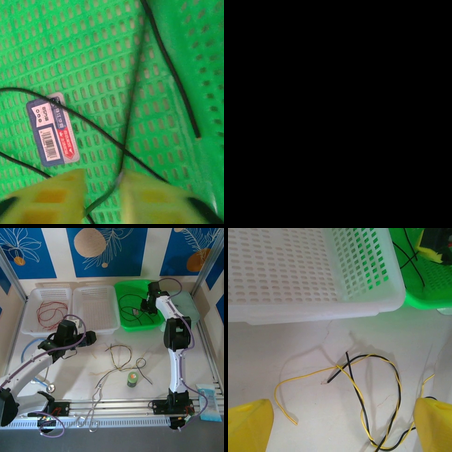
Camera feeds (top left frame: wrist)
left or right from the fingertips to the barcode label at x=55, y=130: left
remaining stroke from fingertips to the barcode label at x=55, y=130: 52 millimeters
